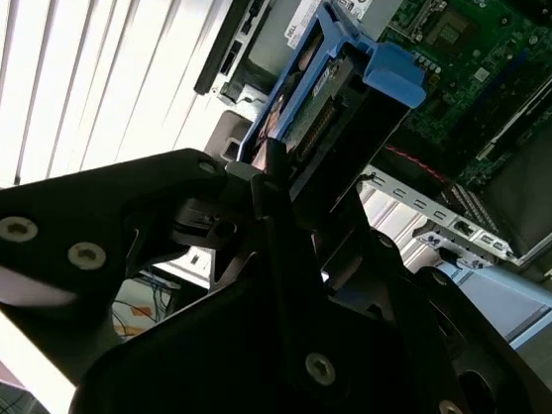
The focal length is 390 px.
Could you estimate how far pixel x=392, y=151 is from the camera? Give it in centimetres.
around 32.7 cm

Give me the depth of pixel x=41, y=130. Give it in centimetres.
around 50.7 cm

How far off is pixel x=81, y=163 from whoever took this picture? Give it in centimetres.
around 53.2 cm

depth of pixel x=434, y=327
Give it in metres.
around 0.088 m

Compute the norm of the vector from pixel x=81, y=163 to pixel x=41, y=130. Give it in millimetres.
around 64 mm

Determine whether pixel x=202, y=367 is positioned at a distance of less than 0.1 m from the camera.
yes

